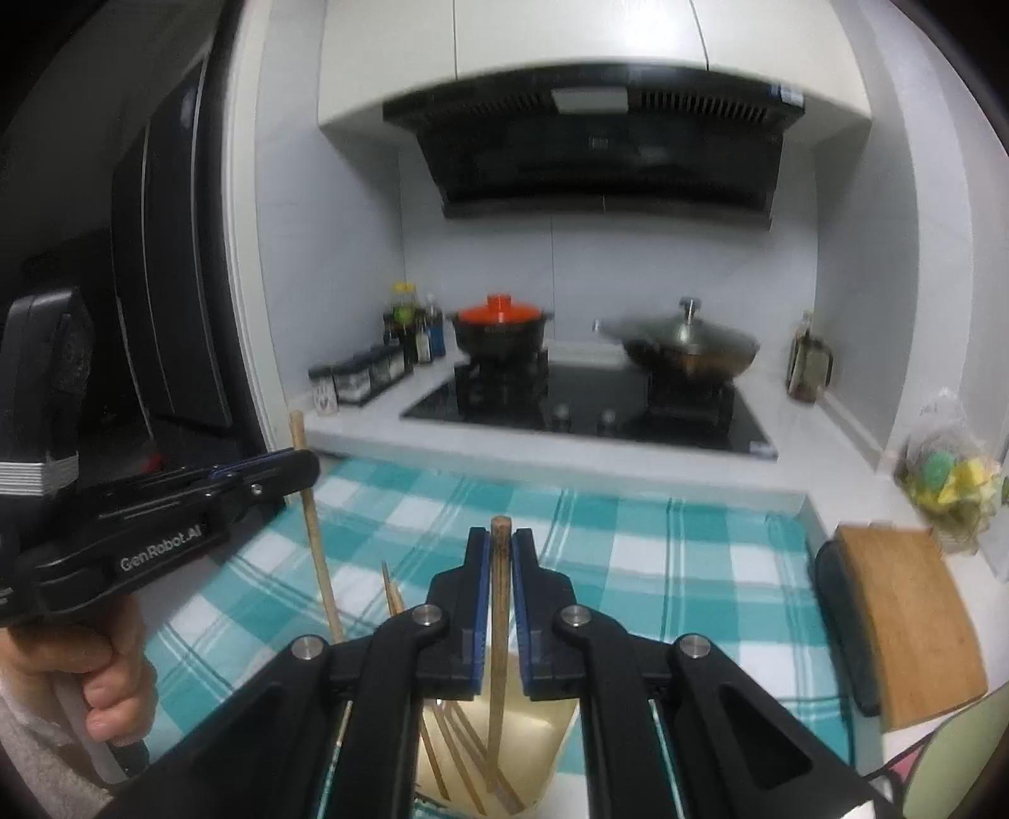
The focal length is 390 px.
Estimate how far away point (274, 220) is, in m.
0.632
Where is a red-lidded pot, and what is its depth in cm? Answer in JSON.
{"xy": [495, 331], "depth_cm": 79.6}
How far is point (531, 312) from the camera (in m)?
0.823
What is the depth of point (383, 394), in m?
0.929
